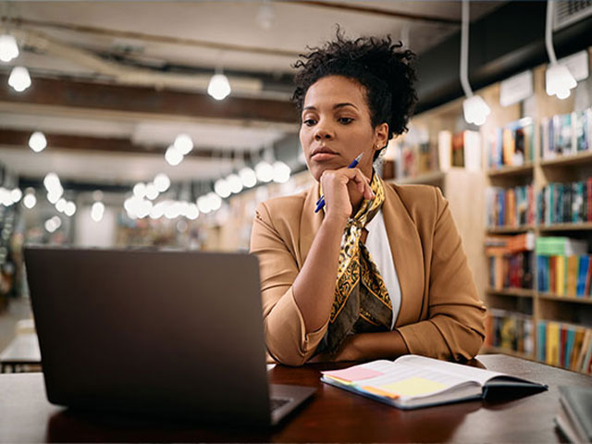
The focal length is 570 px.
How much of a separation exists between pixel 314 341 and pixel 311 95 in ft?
2.33

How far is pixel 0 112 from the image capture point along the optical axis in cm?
763

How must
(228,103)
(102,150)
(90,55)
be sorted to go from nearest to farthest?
(90,55) < (228,103) < (102,150)

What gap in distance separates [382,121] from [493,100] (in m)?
3.48

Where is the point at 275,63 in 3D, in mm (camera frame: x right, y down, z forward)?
(-217, -1653, 5941)

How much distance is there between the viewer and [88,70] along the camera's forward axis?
6.19 meters

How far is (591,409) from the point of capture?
76 cm

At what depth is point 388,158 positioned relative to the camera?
556cm

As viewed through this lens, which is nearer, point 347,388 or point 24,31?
point 347,388

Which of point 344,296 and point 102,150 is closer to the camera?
point 344,296

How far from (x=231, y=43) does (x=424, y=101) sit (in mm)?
1898

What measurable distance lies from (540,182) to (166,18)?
320 centimetres

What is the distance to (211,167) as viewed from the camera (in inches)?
476

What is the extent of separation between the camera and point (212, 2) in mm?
4363

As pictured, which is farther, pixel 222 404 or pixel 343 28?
pixel 343 28

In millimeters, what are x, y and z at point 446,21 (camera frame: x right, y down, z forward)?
(1230, -1638, 4664)

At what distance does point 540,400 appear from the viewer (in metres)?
0.98

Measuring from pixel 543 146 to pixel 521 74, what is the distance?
0.66m

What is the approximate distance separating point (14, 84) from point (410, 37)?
3286 millimetres

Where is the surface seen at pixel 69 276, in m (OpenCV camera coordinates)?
(-0.33, 0.08, 0.83)

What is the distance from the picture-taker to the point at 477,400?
38.2 inches

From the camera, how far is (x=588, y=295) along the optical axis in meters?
3.73

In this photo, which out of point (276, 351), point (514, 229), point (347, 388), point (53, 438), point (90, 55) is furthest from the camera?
point (90, 55)
